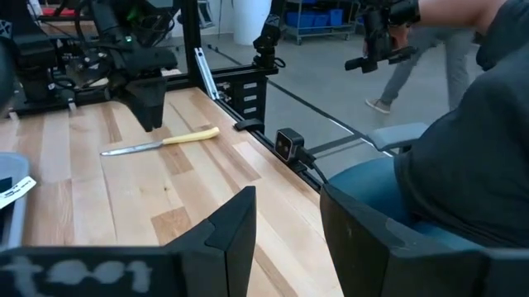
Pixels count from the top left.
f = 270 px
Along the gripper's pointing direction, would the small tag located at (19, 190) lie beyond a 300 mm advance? nope
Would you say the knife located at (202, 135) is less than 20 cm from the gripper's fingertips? nope
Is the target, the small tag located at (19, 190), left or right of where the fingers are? Left, as far as I can tell.
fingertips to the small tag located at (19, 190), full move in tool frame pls Move the gripper 342 mm left, 115 mm down and 218 mm forward.
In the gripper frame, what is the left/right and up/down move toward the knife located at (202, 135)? The sideways and vertical offset from the gripper's axis to the knife located at (202, 135) is 137 mm left and 97 mm down.
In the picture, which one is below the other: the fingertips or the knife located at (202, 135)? In the picture, the fingertips are below the knife located at (202, 135).
